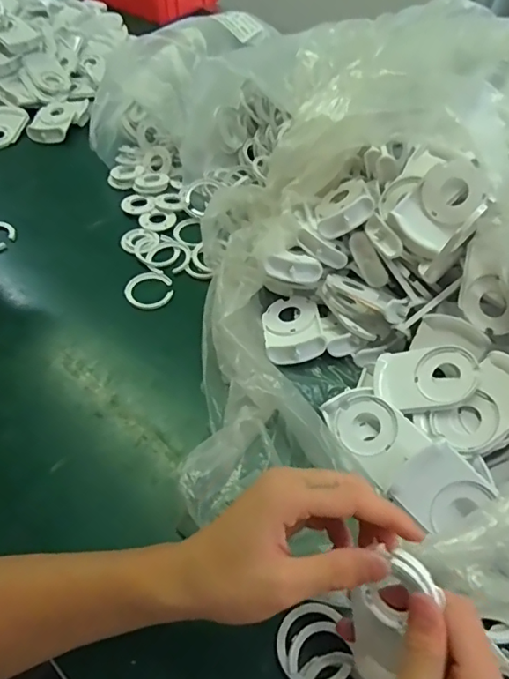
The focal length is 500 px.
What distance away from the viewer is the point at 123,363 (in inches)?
19.15

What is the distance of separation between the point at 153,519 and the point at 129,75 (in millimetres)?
594

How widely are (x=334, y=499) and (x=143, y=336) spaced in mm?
301

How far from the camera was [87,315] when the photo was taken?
1.728ft

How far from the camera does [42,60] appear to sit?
2.730 ft

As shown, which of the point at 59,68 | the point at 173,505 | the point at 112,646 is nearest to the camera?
the point at 112,646

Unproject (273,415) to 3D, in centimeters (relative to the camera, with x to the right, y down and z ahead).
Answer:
(1.7, 6.7, 43.5)

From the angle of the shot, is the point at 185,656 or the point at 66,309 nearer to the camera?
the point at 185,656

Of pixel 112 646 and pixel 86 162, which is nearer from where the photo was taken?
pixel 112 646

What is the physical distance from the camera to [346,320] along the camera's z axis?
0.485m

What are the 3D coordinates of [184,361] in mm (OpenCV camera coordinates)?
(-68, 22, 486)

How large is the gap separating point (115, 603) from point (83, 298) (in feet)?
1.111

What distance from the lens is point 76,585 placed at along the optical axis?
0.958 feet

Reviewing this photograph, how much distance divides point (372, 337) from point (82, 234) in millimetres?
370

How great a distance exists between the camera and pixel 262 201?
57.9cm

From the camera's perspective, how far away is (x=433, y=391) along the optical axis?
0.420 meters

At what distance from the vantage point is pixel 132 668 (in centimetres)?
32.9

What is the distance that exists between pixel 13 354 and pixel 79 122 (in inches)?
17.48

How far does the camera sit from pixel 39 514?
1.255 ft

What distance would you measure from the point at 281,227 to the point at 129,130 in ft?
1.173

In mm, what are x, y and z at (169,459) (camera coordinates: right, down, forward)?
(-72, 102, 423)

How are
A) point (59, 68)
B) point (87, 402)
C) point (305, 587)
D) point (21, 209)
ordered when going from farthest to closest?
point (59, 68), point (21, 209), point (87, 402), point (305, 587)
